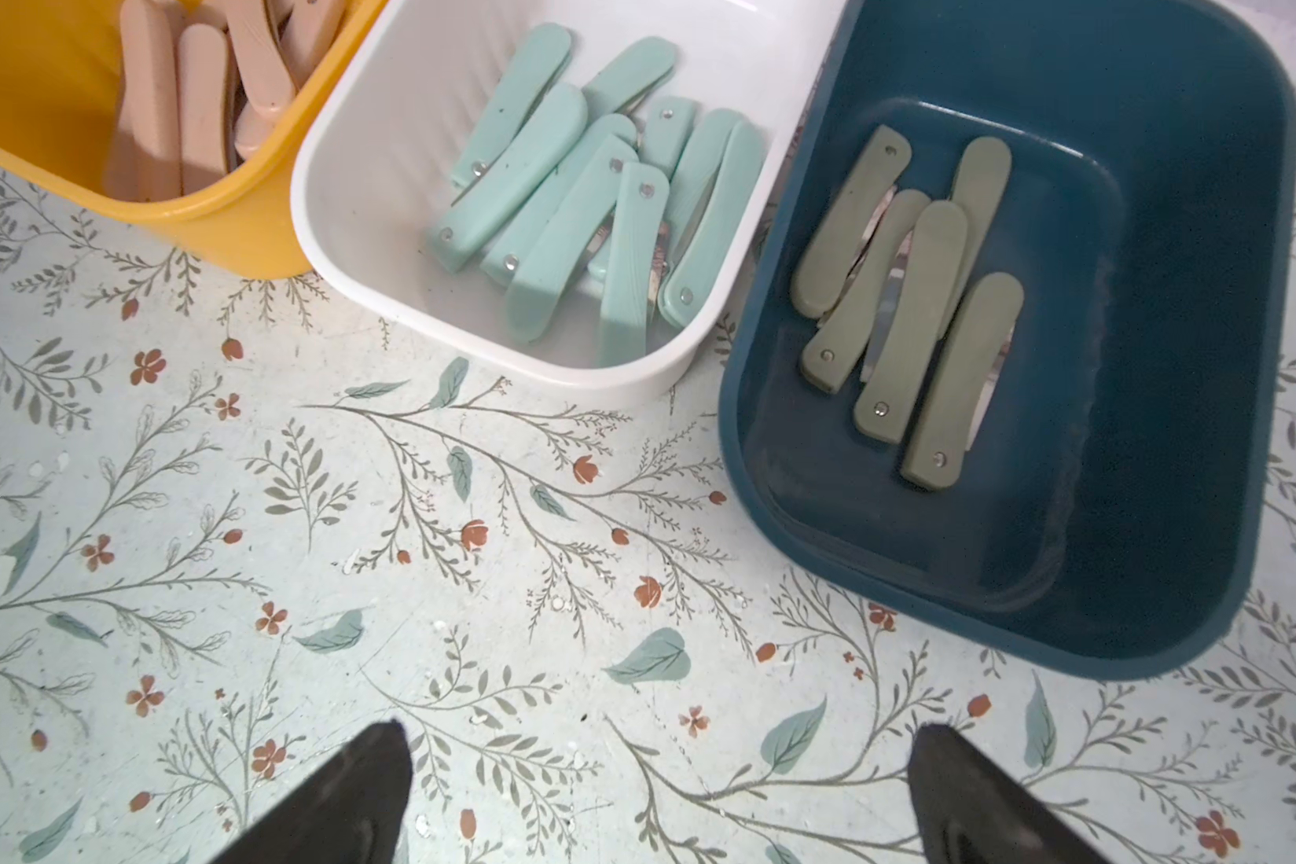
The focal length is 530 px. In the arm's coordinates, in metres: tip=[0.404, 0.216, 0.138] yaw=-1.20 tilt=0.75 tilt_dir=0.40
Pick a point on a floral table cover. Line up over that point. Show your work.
Floral table cover: at (260, 533)
Where the gripper would land: (670, 682)
Gap right in the image ≈ -0.179 m
Gap up in the image ≈ 0.056 m
Image right, in the arm's axes = (cos(yaw), sin(yaw)) = (cos(-1.20), sin(-1.20)) = (0.362, -0.932)
Image up, in the arm's axes = (-sin(yaw), cos(yaw)) = (0.932, 0.362)
Move = gap right × image right + gap up × image up = -0.179 × (0.362, -0.932) + 0.056 × (0.932, 0.362) = (-0.013, 0.187) m
Goal = tip + move = (0.404, 0.216) + (-0.013, 0.187) = (0.391, 0.403) m
Distance to move = √((-0.013)² + 0.187²) = 0.187 m
Lined up before the move (within 0.02 m)? 0.187 ≥ 0.02, so no
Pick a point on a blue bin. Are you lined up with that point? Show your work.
Blue bin: at (1083, 549)
Where the gripper would land: (670, 682)
Gap right in the image ≈ 0.164 m
Gap up in the image ≈ 0.048 m
Image right, in the arm's axes = (cos(yaw), sin(yaw)) = (cos(-1.20), sin(-1.20)) = (0.362, -0.932)
Image up, in the arm's axes = (-sin(yaw), cos(yaw)) = (0.932, 0.362)
Move = gap right × image right + gap up × image up = 0.164 × (0.362, -0.932) + 0.048 × (0.932, 0.362) = (0.104, -0.135) m
Goal = tip + move = (0.404, 0.216) + (0.104, -0.135) = (0.508, 0.081) m
Distance to move = √(0.104² + (-0.135)²) = 0.170 m
Lined up (within 0.02 m)? 0.170 ≥ 0.02, so no
